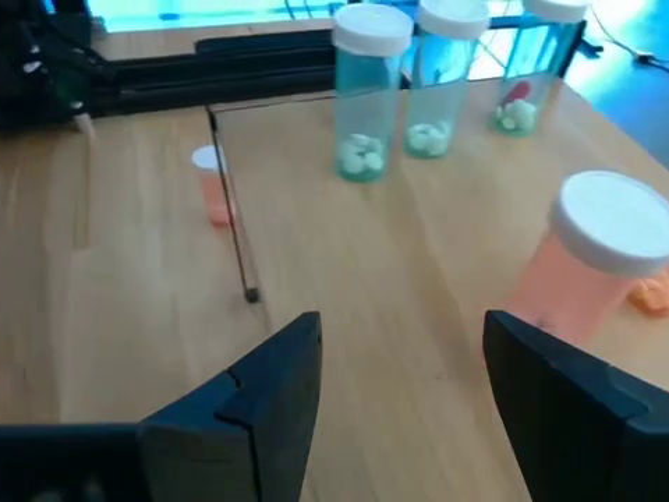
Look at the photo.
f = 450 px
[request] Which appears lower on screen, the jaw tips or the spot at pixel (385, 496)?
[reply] The spot at pixel (385, 496).
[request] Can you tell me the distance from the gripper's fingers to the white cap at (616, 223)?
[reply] 51 millimeters.
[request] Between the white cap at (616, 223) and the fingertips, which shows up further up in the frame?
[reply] The white cap at (616, 223).
